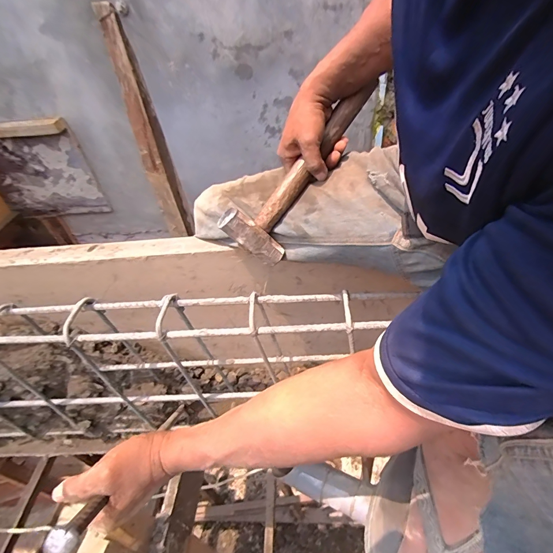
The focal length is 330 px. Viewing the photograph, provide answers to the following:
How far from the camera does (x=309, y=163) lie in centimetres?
46.0

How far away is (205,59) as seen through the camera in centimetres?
112.2

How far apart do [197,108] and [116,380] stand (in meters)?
0.962

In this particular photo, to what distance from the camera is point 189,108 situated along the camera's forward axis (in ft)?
3.967

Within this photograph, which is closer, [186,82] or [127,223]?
[186,82]

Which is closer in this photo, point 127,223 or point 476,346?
point 476,346

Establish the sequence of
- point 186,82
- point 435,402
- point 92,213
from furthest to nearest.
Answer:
point 92,213
point 186,82
point 435,402

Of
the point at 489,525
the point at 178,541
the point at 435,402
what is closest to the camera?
the point at 435,402

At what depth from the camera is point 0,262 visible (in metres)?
0.609

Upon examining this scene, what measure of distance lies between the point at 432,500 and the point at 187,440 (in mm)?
255

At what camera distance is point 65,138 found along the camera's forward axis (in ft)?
4.273

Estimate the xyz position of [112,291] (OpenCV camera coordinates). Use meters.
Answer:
(-0.305, 0.030, 0.641)

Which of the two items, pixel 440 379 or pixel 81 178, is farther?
pixel 81 178

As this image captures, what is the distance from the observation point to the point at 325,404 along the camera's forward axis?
0.257 metres

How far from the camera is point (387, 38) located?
16.47 inches

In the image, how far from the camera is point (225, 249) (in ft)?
1.883

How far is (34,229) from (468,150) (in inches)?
78.60

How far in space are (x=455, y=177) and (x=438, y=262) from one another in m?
0.145

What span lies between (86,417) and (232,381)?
11.75 inches

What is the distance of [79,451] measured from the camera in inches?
29.22

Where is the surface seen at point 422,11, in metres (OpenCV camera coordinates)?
(0.095, -0.169, 0.214)

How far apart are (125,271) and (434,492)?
56.5 centimetres

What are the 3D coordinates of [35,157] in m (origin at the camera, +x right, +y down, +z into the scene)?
(-0.918, -0.450, 1.352)
